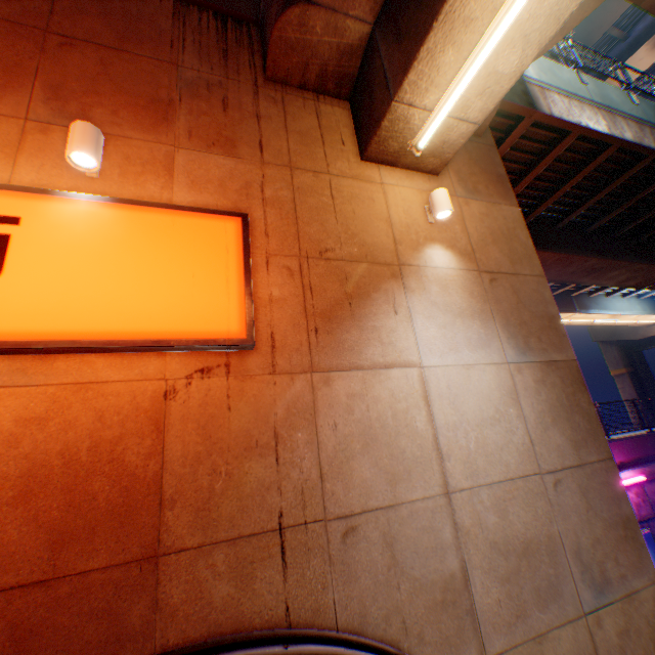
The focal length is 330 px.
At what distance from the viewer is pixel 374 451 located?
366 centimetres

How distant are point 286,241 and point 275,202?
2.01 ft

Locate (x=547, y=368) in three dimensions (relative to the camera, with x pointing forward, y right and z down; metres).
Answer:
(5.02, 3.36, 0.64)

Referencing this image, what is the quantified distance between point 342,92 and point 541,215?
427 inches

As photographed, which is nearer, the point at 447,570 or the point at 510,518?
the point at 447,570

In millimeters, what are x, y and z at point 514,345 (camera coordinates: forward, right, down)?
(4965, 2832, 272)

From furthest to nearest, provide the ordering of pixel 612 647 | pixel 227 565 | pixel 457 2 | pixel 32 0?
pixel 32 0 > pixel 612 647 > pixel 457 2 > pixel 227 565

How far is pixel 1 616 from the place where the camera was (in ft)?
7.64

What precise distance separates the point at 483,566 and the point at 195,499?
3174 mm

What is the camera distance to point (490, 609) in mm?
3479

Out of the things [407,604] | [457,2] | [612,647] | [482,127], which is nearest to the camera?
[407,604]

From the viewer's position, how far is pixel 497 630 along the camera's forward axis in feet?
11.2

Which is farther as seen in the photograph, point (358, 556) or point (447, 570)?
point (447, 570)

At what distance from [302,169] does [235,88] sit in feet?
5.33

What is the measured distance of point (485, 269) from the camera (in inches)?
211

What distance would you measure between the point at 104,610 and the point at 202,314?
249 centimetres

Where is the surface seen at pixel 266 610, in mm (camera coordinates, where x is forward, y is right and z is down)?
(2842, -528, 2455)

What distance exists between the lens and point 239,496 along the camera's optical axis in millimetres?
3074

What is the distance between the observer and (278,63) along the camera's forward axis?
16.5 ft

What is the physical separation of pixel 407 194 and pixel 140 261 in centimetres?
408

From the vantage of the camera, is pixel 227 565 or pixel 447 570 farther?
pixel 447 570

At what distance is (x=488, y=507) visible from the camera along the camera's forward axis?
3.89 metres

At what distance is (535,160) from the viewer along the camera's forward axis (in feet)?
32.8
